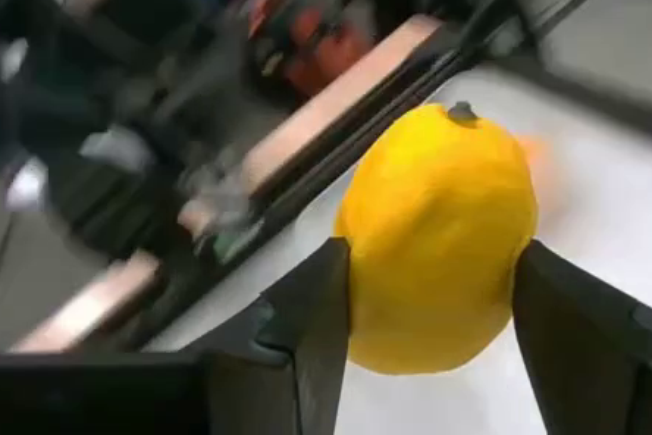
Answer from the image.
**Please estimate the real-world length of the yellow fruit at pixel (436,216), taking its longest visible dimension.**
approximately 6.2 cm

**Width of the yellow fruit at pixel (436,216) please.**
approximately 4.0 cm

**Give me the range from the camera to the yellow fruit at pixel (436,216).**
approximately 9.3 cm

